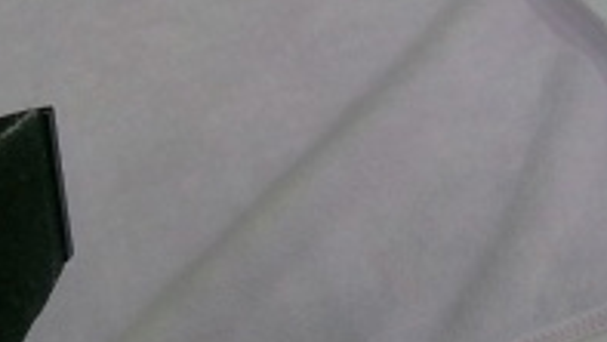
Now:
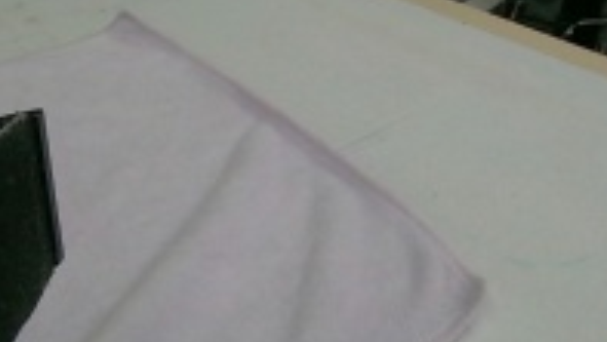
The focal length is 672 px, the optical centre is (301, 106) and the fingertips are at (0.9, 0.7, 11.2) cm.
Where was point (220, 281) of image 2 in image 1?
[427, 145]
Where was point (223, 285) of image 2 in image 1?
[429, 149]
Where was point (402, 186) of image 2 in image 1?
out of view
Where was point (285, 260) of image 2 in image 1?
[506, 135]
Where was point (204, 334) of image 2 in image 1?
[402, 207]
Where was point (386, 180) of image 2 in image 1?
out of view
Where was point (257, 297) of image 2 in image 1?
[467, 174]
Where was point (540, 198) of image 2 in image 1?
out of view
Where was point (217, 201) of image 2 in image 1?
[435, 42]
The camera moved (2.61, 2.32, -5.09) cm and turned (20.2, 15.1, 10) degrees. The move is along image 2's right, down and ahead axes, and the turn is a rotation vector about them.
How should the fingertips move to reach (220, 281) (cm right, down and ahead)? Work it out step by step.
Same point in image 1: (427, 145)
Lens distortion: small
With the camera's turn undone = (427, 145) rotated by (-20.2, -15.1, -10) degrees = (277, 387)
Shift in y = 387 - 281 = 106 px
Pixels from centre = 387 - 106 = 281 px
Depth = (focal length * move down - pixels from centre * move ahead) / shift = (672 * 2.32 - 281 * (-5.09)) / 106 = (1559.04 - (-1430.29)) / 106 = 2989.33 / 106 = 28.2 cm
Right of the camera = (x - centre x) * depth / focal length = (220 - 301) * 28.2 / 672 = -3.4 cm
Down from the camera = (y - centre y) * depth / focal length = (281 - 106) * 28.2 / 672 = 7.3 cm
Offset = (right, down, depth) - fingertips = (-3.4, 7.3, 28.2) - (0.9, 0.7, 11.2) = (-4.3, 6.6, 17.0) cm
If I closed now, would that point be between the fingertips? no
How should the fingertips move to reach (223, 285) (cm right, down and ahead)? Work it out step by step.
Same point in image 1: (429, 149)
Lens distortion: small
With the camera's turn undone = (429, 149) rotated by (-20.2, -15.1, -10) degrees = (280, 391)
Shift in y = 391 - 285 = 106 px
Pixels from centre = 391 - 106 = 285 px
Depth = (focal length * move down - pixels from centre * move ahead) / shift = (672 * 2.32 - 285 * (-5.09)) / 106 = (1559.04 - (-1450.65)) / 106 = 3009.69 / 106 = 28.4 cm
Right of the camera = (x - centre x) * depth / focal length = (223 - 301) * 28.4 / 672 = -3.3 cm
Down from the camera = (y - centre y) * depth / focal length = (285 - 106) * 28.4 / 672 = 7.6 cm
Offset = (right, down, depth) - fingertips = (-3.3, 7.6, 28.4) - (0.9, 0.7, 11.2) = (-4.2, 6.9, 17.2) cm
If I closed now, would that point be between the fingertips? no
